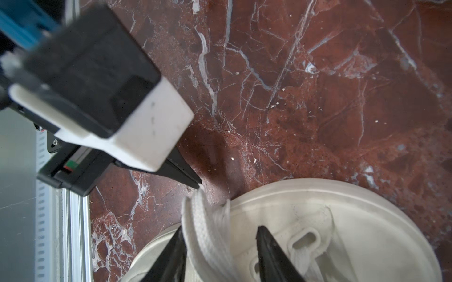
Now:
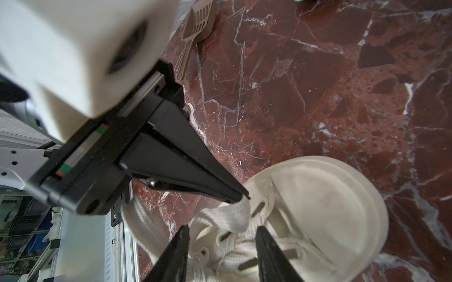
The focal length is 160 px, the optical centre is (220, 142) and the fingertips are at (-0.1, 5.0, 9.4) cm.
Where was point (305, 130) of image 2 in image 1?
[348, 165]
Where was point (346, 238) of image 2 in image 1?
out of view
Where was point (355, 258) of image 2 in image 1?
out of view
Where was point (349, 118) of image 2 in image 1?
[402, 179]
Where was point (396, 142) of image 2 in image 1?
[431, 225]
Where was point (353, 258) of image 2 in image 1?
out of view
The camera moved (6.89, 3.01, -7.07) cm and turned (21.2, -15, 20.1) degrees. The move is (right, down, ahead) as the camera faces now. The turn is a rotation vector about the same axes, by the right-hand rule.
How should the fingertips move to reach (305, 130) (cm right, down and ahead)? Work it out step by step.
In image 1: (348, 165)
Lens distortion: small
With the camera's turn undone = (348, 165) rotated by (-21.2, 15, -20.1) degrees = (468, 171)
Disparity in x = 468 - 305 = 163 px
Pixels from centre = 468 - 220 = 248 px
Depth = (focal length * move right - pixels from centre * move ahead) / disparity = (160 * 6.89 - 248 * (-7.07)) / 163 = (1102.4 - (-1753.36)) / 163 = 2855.76 / 163 = 17.5 cm
Right of the camera ~ 9.4 cm
Down from the camera ~ -1.2 cm
Offset = (right, down, depth) - fingertips = (9.4, -1.2, 17.5) - (-0.1, 5.0, 9.4) = (9.5, -6.2, 8.1) cm
Between the fingers? no
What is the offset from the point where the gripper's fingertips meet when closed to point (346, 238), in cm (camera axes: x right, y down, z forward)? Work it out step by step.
In image 1: out of view, so can't triangulate
Estimated depth ~ 9.9 cm
Right of the camera ~ 7.9 cm
Down from the camera ~ 5.6 cm
Offset = (right, down, depth) - fingertips = (7.9, 5.6, 9.9) - (-0.1, 5.0, 9.4) = (8.0, 0.6, 0.5) cm
Between the fingers? no
